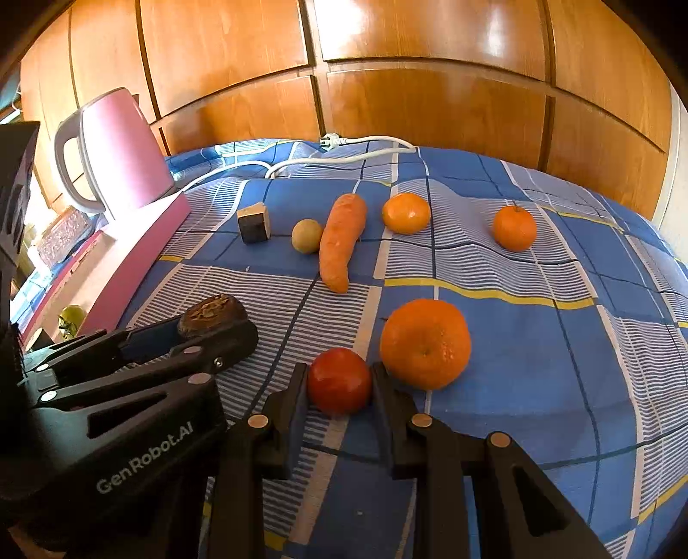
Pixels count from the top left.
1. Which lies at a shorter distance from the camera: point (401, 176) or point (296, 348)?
That's point (296, 348).
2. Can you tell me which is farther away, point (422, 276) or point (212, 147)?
Point (212, 147), it's more distant.
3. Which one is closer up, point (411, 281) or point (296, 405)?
Point (296, 405) is closer to the camera.
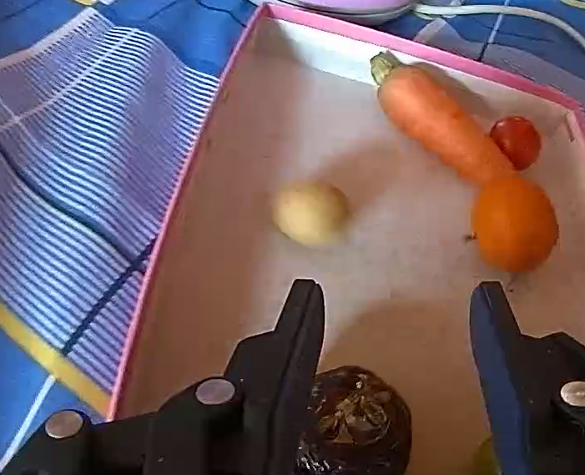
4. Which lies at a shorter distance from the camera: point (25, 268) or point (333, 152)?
That's point (25, 268).
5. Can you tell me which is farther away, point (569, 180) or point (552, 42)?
Point (552, 42), it's more distant.
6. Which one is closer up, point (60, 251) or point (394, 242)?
Point (60, 251) is closer to the camera.
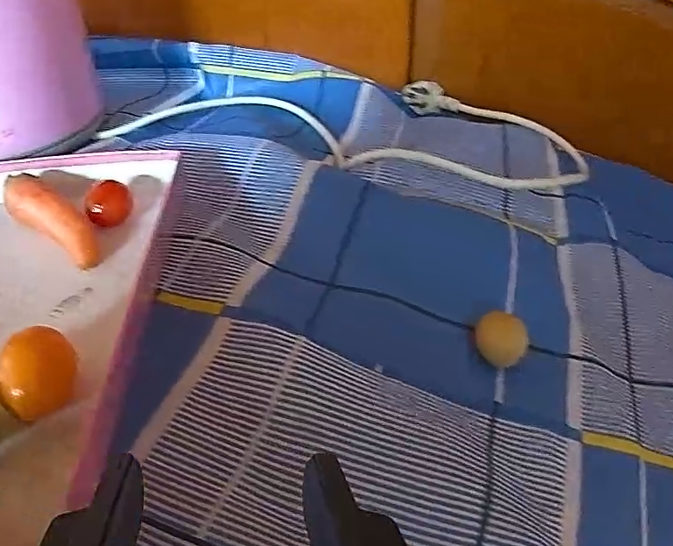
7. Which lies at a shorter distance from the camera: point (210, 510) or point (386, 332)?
That's point (210, 510).
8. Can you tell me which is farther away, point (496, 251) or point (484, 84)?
Point (484, 84), it's more distant.
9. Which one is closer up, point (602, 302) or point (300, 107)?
Point (602, 302) is closer to the camera.
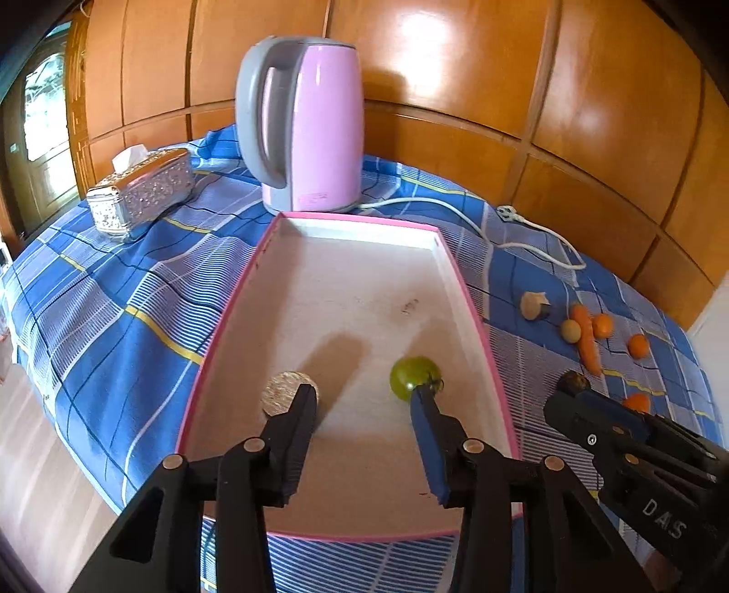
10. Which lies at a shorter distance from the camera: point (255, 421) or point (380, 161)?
That's point (255, 421).
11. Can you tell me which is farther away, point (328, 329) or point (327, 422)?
Point (328, 329), it's more distant.
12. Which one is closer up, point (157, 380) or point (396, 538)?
Point (396, 538) is closer to the camera.
